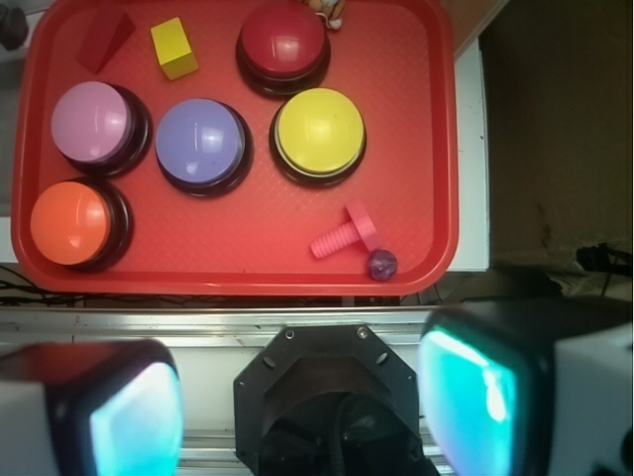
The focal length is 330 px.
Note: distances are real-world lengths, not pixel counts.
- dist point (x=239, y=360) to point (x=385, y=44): 32 centimetres
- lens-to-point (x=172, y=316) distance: 28 centimetres
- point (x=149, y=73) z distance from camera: 29 centimetres
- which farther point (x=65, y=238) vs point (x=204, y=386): point (x=204, y=386)
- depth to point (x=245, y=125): 27 centimetres
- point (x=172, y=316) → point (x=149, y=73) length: 22 centimetres
